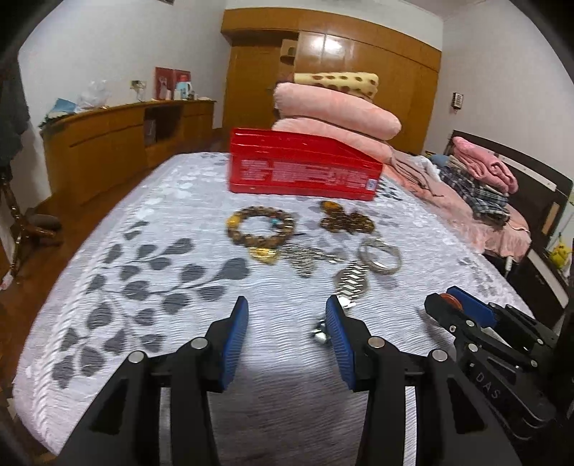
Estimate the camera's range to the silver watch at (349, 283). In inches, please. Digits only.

6.7

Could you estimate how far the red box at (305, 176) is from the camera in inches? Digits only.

12.0

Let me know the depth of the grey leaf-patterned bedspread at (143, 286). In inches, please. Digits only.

5.4

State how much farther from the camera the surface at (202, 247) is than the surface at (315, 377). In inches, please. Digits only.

3.2

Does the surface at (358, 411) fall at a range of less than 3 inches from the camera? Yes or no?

No

